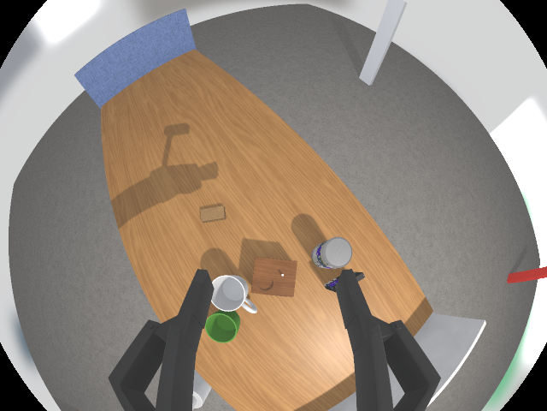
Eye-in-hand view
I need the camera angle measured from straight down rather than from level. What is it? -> 18°.
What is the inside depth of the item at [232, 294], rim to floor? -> 9.6 cm.
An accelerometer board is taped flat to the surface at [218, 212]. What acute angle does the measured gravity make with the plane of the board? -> 90°.
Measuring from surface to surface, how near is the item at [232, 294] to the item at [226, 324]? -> 1.4 cm.
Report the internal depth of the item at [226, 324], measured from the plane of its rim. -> 7.5 cm.
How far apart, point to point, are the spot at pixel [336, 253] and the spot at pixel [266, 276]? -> 15.9 cm.
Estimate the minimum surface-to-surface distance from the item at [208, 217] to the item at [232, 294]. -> 15.1 cm.
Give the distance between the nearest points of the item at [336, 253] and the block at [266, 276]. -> 4.9 cm.
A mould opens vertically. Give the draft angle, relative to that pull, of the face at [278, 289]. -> 89°.
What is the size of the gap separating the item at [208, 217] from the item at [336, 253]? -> 24.7 cm.
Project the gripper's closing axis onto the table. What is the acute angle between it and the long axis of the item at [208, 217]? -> 10°.
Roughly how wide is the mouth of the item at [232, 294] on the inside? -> 7.4 cm.
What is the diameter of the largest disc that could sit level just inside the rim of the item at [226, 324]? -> 6.9 cm.
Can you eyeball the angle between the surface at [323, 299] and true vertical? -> 90°.
